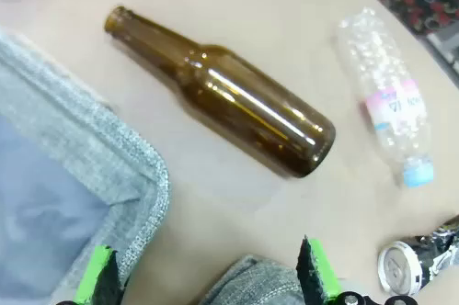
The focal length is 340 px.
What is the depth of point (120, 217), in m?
0.242
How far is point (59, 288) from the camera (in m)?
0.236
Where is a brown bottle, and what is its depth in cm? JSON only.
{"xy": [224, 93], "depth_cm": 23.0}
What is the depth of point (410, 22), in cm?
88.8
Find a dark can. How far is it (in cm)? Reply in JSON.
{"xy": [432, 250], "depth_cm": 24.7}
